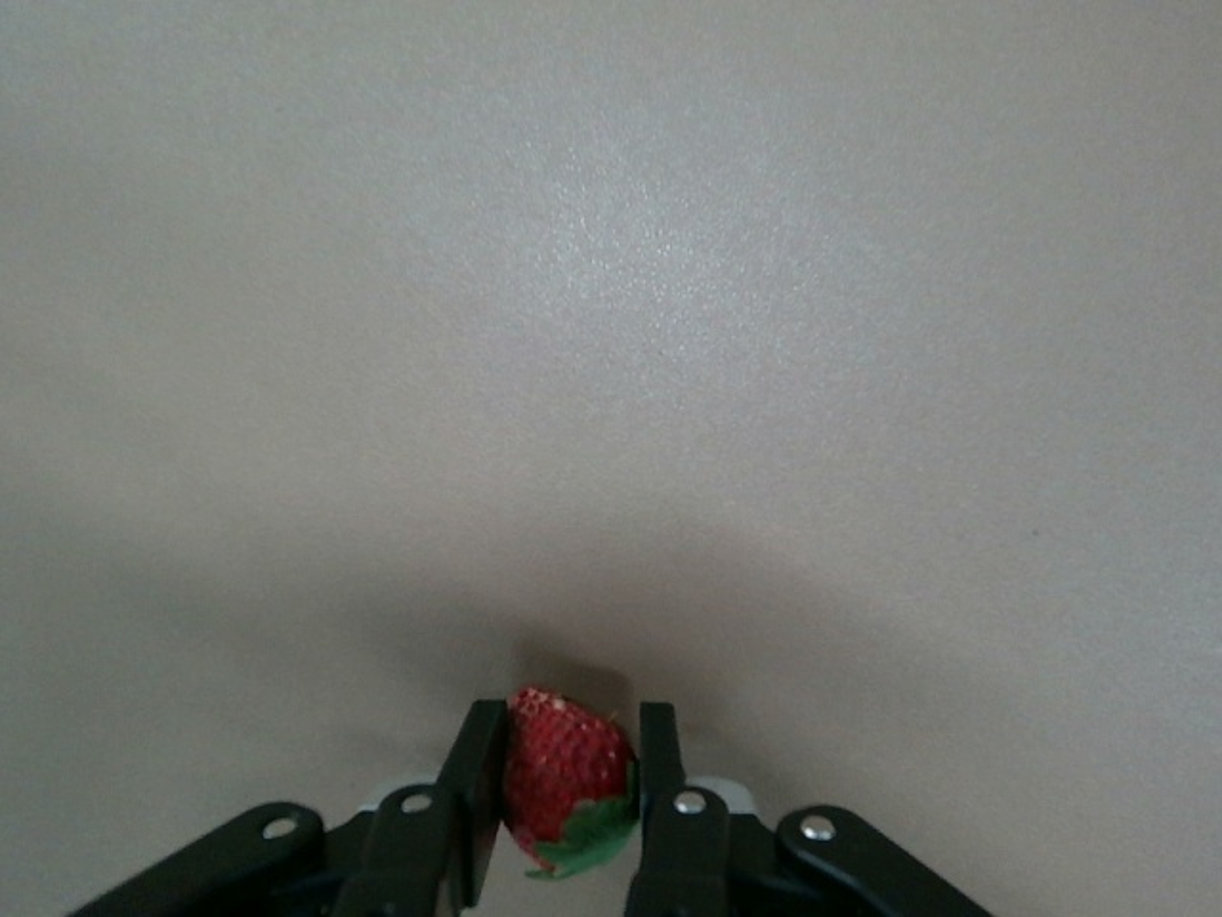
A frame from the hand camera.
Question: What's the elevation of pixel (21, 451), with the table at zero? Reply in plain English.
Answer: It's 0.0 cm up.

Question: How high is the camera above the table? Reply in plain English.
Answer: The camera is at 15.6 cm.

